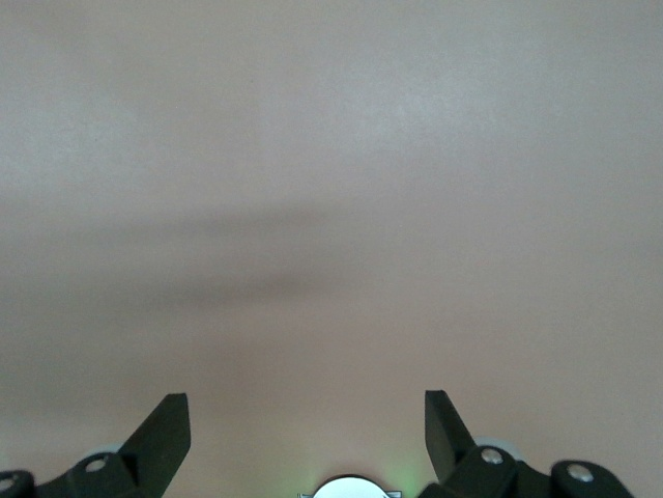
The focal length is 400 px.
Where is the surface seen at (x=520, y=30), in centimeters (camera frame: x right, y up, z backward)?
(25.7, 30.3, -54.7)

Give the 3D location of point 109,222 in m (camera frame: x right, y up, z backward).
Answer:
(-0.354, 0.044, -0.627)

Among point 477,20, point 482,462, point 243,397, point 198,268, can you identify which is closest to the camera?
point 482,462

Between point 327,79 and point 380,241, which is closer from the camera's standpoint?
point 327,79

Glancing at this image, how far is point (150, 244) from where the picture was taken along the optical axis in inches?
25.02

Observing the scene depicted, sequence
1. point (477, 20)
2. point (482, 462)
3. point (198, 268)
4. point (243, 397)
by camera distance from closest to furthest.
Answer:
point (482, 462) → point (477, 20) → point (198, 268) → point (243, 397)

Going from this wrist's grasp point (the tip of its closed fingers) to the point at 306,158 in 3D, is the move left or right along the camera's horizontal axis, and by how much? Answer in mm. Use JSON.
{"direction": "left", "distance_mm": 31}

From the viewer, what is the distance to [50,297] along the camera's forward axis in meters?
0.662

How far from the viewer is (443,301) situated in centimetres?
65.0

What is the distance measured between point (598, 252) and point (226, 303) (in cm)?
59.7

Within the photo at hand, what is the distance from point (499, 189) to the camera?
602 mm

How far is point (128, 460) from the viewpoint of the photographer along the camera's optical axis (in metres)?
0.114

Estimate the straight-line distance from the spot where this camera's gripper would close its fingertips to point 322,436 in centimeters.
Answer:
61.2

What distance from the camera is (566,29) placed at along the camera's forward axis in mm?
546

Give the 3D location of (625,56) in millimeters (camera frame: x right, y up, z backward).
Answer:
(404, 269, -552)

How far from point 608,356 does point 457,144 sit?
0.438m

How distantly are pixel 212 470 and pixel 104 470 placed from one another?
73.6cm

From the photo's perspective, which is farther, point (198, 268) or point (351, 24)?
point (198, 268)

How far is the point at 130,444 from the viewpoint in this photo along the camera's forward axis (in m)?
0.114

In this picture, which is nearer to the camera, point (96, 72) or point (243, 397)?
point (96, 72)

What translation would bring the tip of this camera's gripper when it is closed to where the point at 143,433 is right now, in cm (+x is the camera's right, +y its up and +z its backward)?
(-4.7, 0.5, 4.4)

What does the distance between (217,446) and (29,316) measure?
39.1 cm

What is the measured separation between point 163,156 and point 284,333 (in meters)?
0.337

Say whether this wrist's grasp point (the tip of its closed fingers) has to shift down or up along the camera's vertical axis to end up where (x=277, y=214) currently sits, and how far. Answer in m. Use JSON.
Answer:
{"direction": "up", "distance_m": 0.116}

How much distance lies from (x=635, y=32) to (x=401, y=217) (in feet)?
1.319

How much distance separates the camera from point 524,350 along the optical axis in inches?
26.21

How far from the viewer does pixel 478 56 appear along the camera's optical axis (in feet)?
1.824
